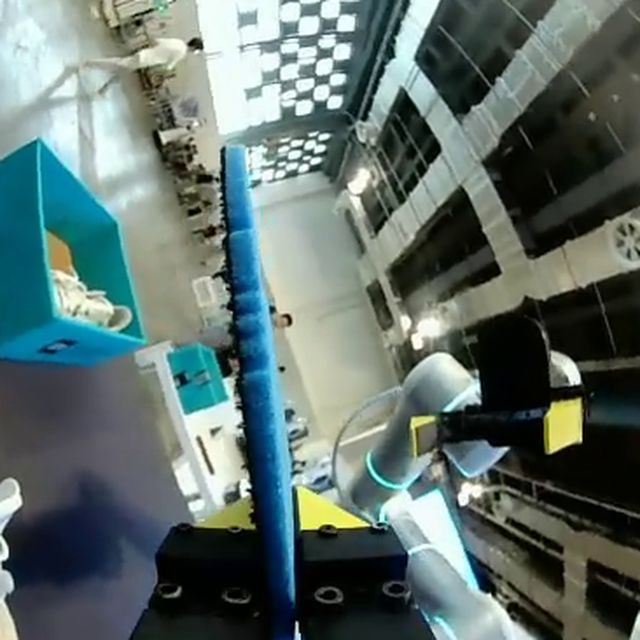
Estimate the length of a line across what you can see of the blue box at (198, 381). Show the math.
Actual size ≈ 27.7 cm
Edges: (188, 347), (207, 407)
Apparent size = √((207 - 188)² + (407 - 347)²) = 63 px
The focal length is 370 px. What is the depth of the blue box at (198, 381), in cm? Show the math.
Distance = focal length × actual size / apparent size = 370 × 27.7 / 63 = 162.7 cm
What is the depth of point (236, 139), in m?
8.068
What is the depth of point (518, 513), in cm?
581.2
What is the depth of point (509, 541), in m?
6.283
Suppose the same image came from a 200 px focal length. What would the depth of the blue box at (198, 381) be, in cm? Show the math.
Distance = focal length × actual size / apparent size = 200 × 27.7 / 63 = 87.9 cm
